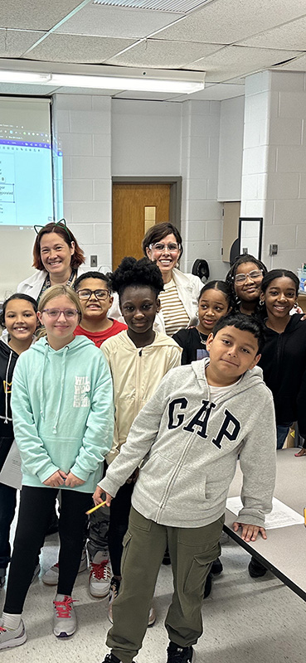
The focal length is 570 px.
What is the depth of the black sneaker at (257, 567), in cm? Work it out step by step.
Edge pixels: (249, 562), (265, 575)
Physical span parallel to the image plane ≈ 9.0 cm
Span in pixels = √((265 - 249)² + (575 - 562)²) = 21 px
Distance = focal length · physical span / span in pixels = 570 · 9.0 / 21 = 244.3 cm
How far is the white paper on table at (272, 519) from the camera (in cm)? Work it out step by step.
Edge pixels: (231, 513), (303, 515)
Physical span parallel to the image plane ≈ 24.1 cm
Span in pixels = √((303 - 231)² + (515 - 513)²) = 72 px
Distance = focal length · physical span / span in pixels = 570 · 24.1 / 72 = 190.8 cm
